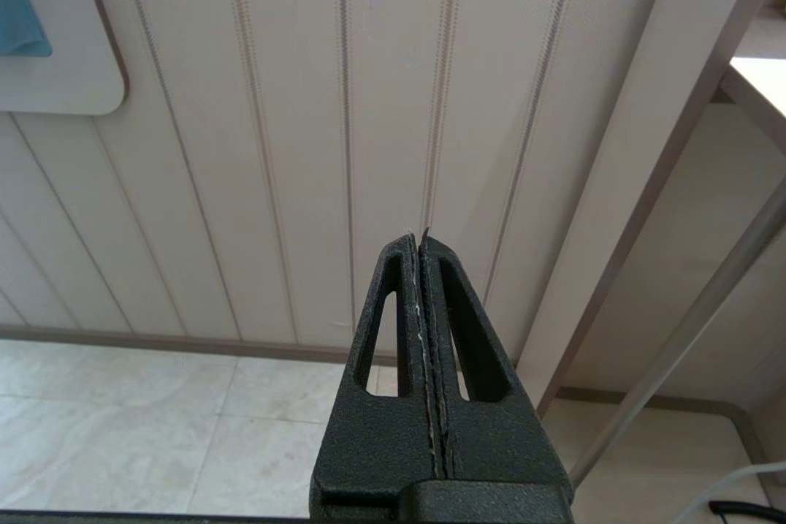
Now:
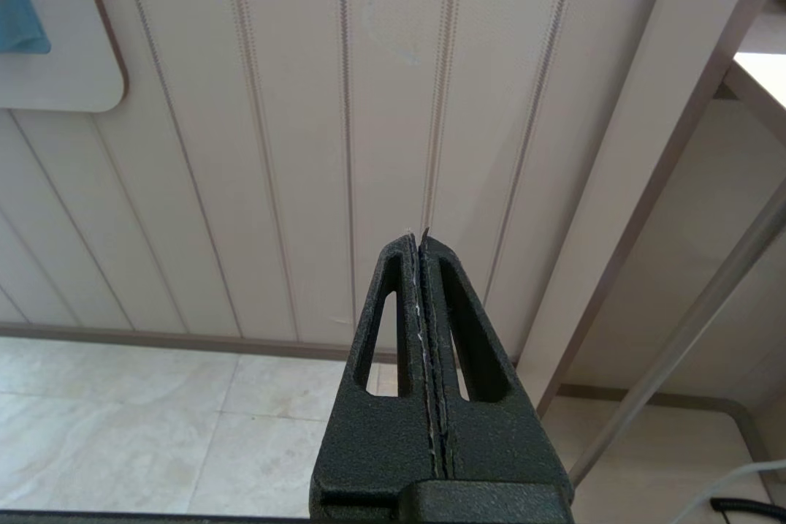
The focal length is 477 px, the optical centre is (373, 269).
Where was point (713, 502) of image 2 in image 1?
[711, 505]
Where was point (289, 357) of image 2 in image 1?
[288, 360]
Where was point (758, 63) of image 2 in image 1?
[754, 68]
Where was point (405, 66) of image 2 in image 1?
[404, 69]
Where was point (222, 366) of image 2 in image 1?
[221, 368]
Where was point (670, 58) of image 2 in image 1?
[668, 62]
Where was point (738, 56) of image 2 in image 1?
[734, 61]
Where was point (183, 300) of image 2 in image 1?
[183, 302]
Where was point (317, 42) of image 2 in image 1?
[317, 46]
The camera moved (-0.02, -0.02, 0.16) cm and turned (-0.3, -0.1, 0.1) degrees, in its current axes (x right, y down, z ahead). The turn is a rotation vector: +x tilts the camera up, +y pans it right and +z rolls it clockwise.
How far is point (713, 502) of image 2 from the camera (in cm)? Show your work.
Match in image 1: (711, 505)
Lens distortion: small
With the camera's turn undone = (711, 505) rotated by (0.3, 0.1, -0.1) degrees = (712, 502)
Disparity in x = 712 - 713 = -1 px, too small to triangulate
Depth by eye ≈ 81.4 cm
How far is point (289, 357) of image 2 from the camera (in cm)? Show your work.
Match in image 1: (288, 360)
Lens distortion: small
With the camera's turn undone = (288, 360) rotated by (0.3, 0.1, -0.1) degrees = (289, 358)
Disparity in y = 358 - 357 = 1 px, too small to triangulate
Depth by eye ≈ 99.3 cm
